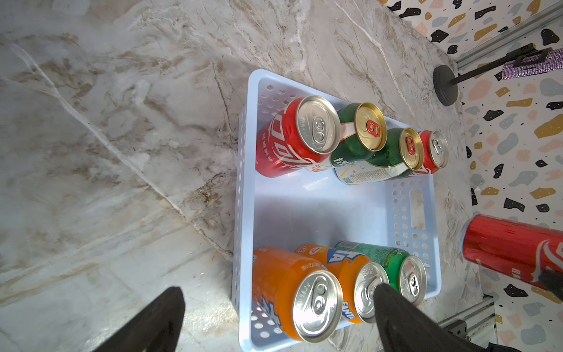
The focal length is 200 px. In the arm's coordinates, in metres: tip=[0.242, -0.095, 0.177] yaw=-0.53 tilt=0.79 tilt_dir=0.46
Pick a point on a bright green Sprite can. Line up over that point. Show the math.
Bright green Sprite can: pixel (403, 267)
Spot straight below the gripper: (211, 250)
Error right in the picture ≈ 0.192 m
Error up in the picture ≈ -0.017 m
Picture right, in the arm's axes = (cos(yaw), sin(yaw)) = (cos(-0.53), sin(-0.53)) = (0.863, -0.506)
Picture up, in the arm's axes = (-sin(yaw), cos(yaw)) = (0.506, 0.863)
Move = error right × picture right + error up × picture up = 0.192 × (0.863, -0.506) + (-0.017) × (0.506, 0.863) = (0.157, -0.112) m
Target = tip + move = (0.242, -0.095) + (0.157, -0.112) = (0.399, -0.207) m
Length of the move = √(0.157² + (-0.112)²) = 0.193 m
Lined up before moving (within 0.02 m)? 0.193 ≥ 0.02, so no
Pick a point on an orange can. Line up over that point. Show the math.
Orange can: pixel (296, 290)
Spot straight below the gripper: (211, 250)
Error right in the picture ≈ 0.046 m
Error up in the picture ≈ -0.019 m
Picture right, in the arm's axes = (cos(yaw), sin(yaw)) = (cos(-0.53), sin(-0.53)) = (0.863, -0.506)
Picture up, in the arm's axes = (-sin(yaw), cos(yaw)) = (0.506, 0.863)
Move = error right × picture right + error up × picture up = 0.046 × (0.863, -0.506) + (-0.019) × (0.506, 0.863) = (0.030, -0.040) m
Target = tip + move = (0.242, -0.095) + (0.030, -0.040) = (0.272, -0.135) m
Length of the move = √(0.030² + (-0.040)²) = 0.050 m
Lined up before moving (within 0.02 m)? 0.050 ≥ 0.02, so no
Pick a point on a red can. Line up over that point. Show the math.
Red can: pixel (298, 140)
Spot straight below the gripper: (211, 250)
Error right in the picture ≈ 0.048 m
Error up in the picture ≈ 0.100 m
Picture right, in the arm's axes = (cos(yaw), sin(yaw)) = (cos(-0.53), sin(-0.53)) = (0.863, -0.506)
Picture up, in the arm's axes = (-sin(yaw), cos(yaw)) = (0.506, 0.863)
Move = error right × picture right + error up × picture up = 0.048 × (0.863, -0.506) + 0.100 × (0.506, 0.863) = (0.092, 0.062) m
Target = tip + move = (0.242, -0.095) + (0.092, 0.062) = (0.334, -0.033) m
Length of the move = √(0.092² + 0.062²) = 0.111 m
Lined up before moving (within 0.02 m)? 0.111 ≥ 0.02, so no
